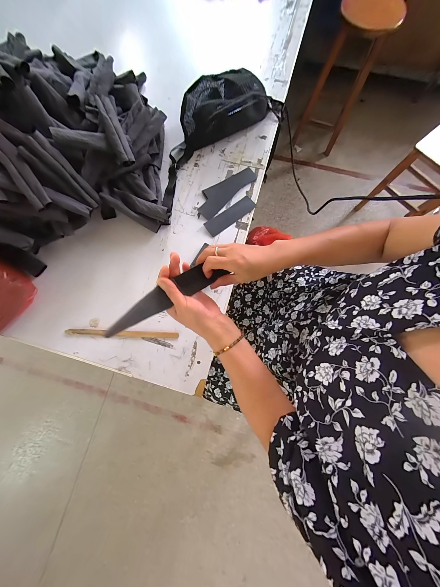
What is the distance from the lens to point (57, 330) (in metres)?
0.480

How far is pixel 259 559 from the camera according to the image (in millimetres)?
1027

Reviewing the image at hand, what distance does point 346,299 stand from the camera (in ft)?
0.955

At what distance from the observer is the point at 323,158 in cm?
151.7

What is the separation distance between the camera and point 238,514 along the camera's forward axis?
108.3cm

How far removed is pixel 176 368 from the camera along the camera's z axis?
0.463m

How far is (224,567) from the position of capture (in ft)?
3.377

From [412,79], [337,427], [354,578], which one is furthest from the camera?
[412,79]

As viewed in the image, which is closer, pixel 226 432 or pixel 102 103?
pixel 102 103

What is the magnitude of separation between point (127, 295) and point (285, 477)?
1.522 feet

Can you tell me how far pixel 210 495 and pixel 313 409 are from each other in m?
1.300

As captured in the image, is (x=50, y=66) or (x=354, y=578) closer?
(x=354, y=578)

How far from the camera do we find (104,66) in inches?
18.85

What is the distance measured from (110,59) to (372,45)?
1.581 m

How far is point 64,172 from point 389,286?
615 millimetres

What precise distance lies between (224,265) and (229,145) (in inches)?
18.35

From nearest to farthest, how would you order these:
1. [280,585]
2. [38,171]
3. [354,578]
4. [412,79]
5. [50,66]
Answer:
[354,578] → [38,171] → [50,66] → [280,585] → [412,79]

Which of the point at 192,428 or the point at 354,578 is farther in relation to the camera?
the point at 192,428

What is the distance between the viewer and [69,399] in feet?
3.959

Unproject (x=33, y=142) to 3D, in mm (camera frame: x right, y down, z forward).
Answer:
(-351, -284, 376)

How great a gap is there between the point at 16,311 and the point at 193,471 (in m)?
1.200

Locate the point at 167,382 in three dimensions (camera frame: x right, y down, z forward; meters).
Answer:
(-0.119, 0.201, 0.454)

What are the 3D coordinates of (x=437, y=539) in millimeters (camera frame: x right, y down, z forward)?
(143, 161, 131)
